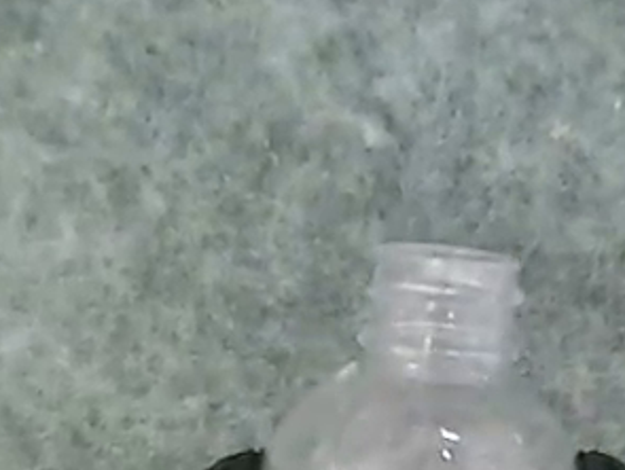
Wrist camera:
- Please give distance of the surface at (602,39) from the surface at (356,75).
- Approximately 37 millimetres.
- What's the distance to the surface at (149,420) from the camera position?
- Approximately 148 millimetres.
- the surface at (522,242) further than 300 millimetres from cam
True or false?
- False.
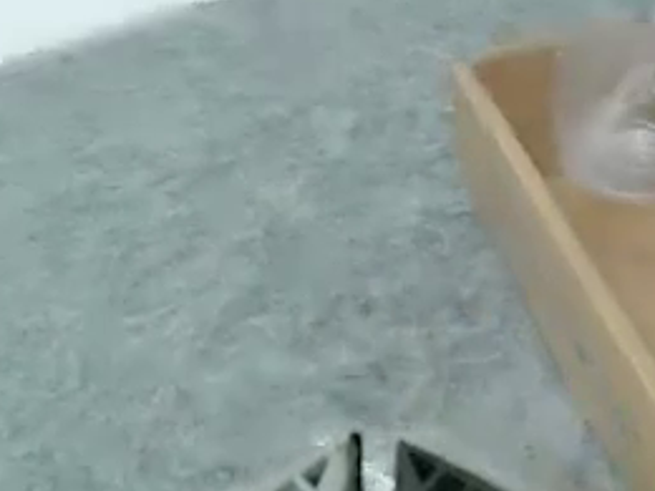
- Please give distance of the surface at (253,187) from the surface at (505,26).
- Approximately 117 millimetres.
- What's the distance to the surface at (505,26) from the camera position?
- Approximately 427 millimetres.
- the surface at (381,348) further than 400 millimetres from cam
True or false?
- False.
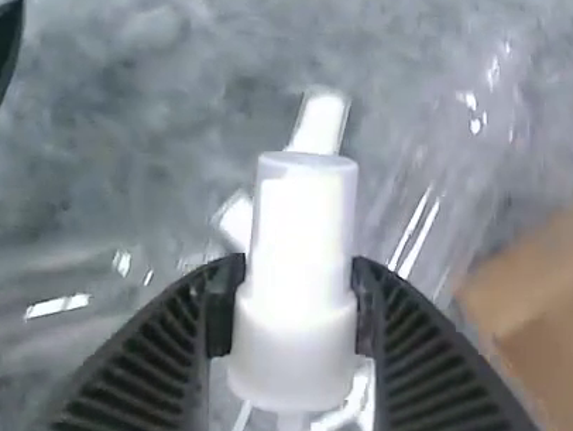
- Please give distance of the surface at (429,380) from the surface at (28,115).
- Approximately 199 millimetres.
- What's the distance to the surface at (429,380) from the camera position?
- Approximately 97 millimetres.
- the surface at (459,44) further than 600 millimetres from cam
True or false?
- False.
